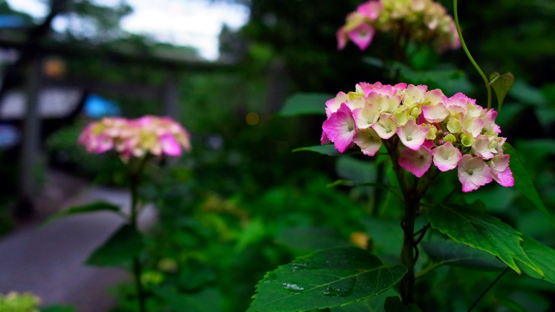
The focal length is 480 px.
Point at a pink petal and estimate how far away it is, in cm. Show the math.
Pixel: (341, 128)
Edge pixels: (339, 151), (342, 103)
Size in the image = √((342 - 339)² + (151 - 103)²) = 48 px
True size ≈ 3.8 cm
Distance from the camera = focal length × true size / size in the image = 480 × 3.8 / 48 = 38.0 cm
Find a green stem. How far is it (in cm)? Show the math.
Pixel: (407, 222)
Edge pixels: (395, 136), (412, 303)
Size in the image = √((412 - 395)² + (303 - 136)²) = 168 px
True size ≈ 13.9 cm
Distance from the camera = focal length × true size / size in the image = 480 × 13.9 / 168 = 39.7 cm
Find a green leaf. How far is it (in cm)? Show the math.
Pixel: (481, 233)
Edge pixels: (430, 208), (542, 272)
Size in the image = √((542 - 430)² + (272 - 208)²) = 129 px
True size ≈ 9.3 cm
Distance from the camera = focal length × true size / size in the image = 480 × 9.3 / 129 = 34.6 cm
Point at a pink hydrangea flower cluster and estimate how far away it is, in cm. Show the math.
Pixel: (420, 130)
Edge pixels: (326, 104), (509, 155)
Size in the image = √((509 - 326)² + (155 - 104)²) = 190 px
True size ≈ 14.4 cm
Distance from the camera = focal length × true size / size in the image = 480 × 14.4 / 190 = 36.4 cm
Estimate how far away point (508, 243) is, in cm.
33.5
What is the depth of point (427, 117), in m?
0.362
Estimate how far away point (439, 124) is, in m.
0.371
